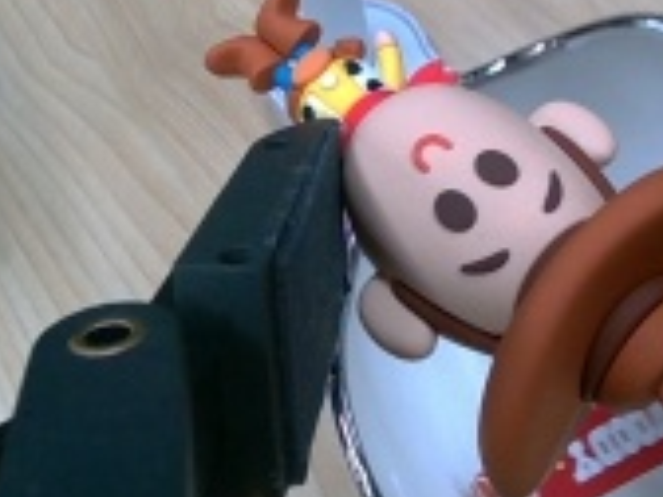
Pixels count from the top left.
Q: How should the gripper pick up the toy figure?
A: Grip it gently around the large head or the body, without bending the hat brim.
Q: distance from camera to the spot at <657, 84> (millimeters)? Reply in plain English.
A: 181mm.
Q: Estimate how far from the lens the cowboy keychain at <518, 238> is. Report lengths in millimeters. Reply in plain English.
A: I'd say 94mm.
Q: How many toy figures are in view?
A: Just one.
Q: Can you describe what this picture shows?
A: A dark gripper is beside a big-headed cowboy toy with a brown hat and yellow shirt, which appears upside down over a pale, shiny-rimmed object on a light wood-grain surface.
